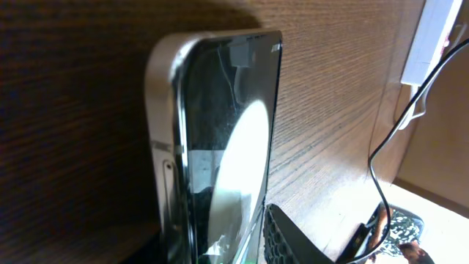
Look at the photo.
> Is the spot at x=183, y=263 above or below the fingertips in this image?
below
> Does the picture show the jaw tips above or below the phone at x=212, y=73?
below
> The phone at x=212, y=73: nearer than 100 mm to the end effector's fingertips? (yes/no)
yes
